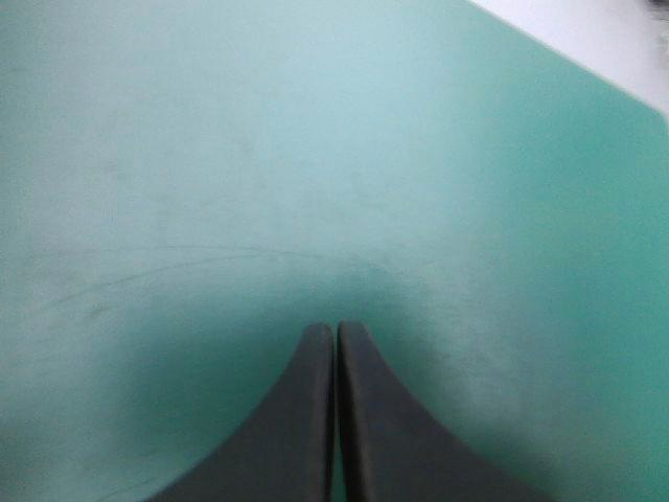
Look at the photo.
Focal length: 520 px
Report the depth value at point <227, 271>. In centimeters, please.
32.8 cm
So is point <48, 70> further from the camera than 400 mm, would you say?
no
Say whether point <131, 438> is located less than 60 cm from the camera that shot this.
yes
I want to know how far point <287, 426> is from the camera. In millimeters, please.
76 mm
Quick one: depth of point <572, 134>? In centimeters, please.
53.9 cm
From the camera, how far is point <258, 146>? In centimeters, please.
36.6 cm
